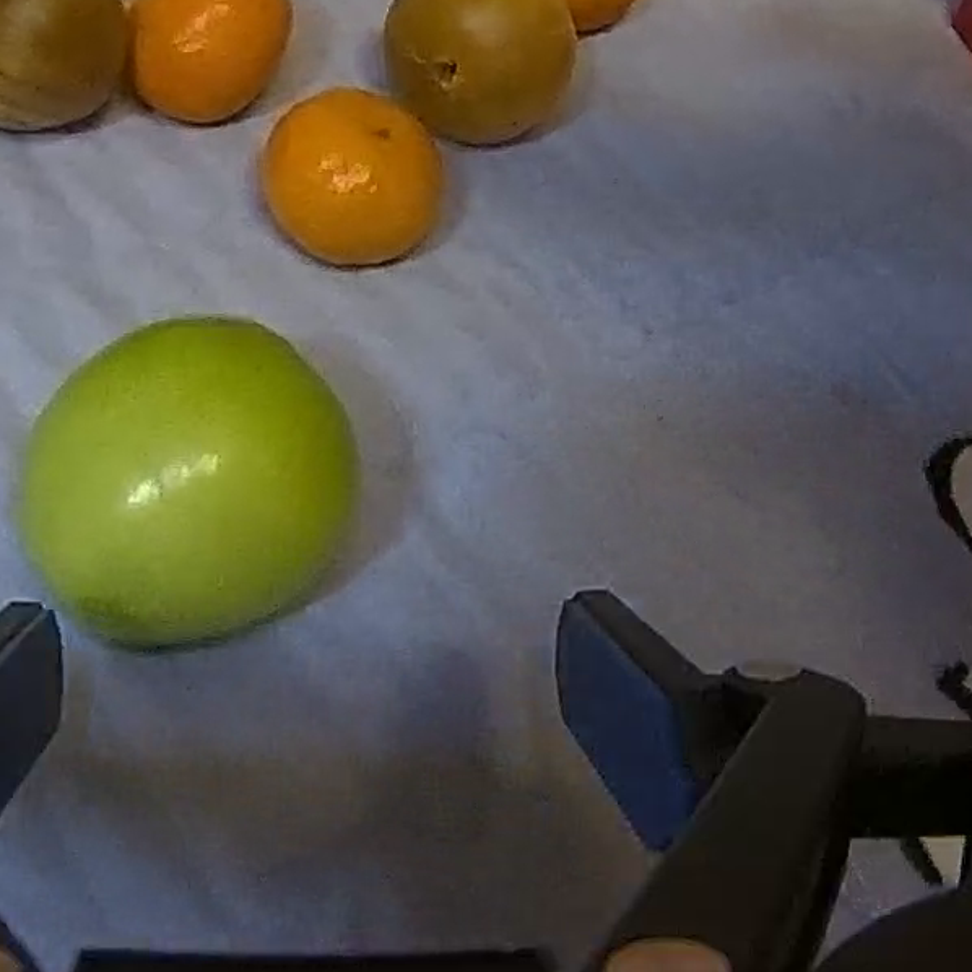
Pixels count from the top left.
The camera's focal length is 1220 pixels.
If a loop walks image rows from top to bottom, which of the green apple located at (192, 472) or the small orange located at (347, 164) does it hit last?
=> the green apple
Taking horizontal pixel position as a number rising toward the right, does the green apple score higher than the small orange located at (347, 164)?
=> no
Looking from the camera, on which side of the small orange located at (347, 164) would you fail to find the green apple, right or left?
=> right
If the photo were rotated 90 degrees clockwise, which would be further right: the green apple or the small orange located at (347, 164)?
=> the small orange
